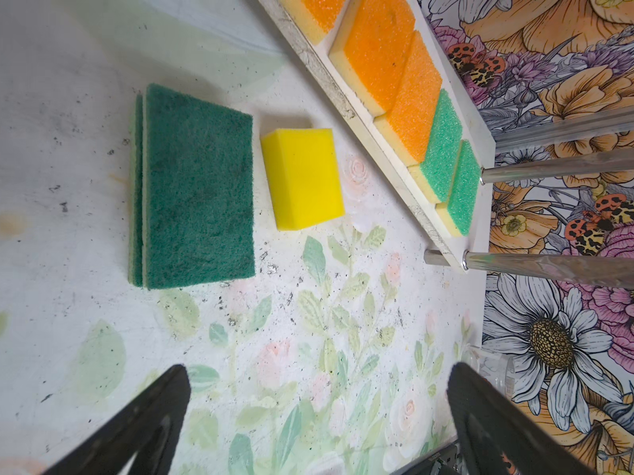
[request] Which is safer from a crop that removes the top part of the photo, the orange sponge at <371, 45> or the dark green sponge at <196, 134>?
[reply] the dark green sponge
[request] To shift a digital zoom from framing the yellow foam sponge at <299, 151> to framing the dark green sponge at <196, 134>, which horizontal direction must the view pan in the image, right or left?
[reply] left
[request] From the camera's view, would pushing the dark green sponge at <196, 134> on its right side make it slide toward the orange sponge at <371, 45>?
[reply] no
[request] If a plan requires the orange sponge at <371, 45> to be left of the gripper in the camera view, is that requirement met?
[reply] no
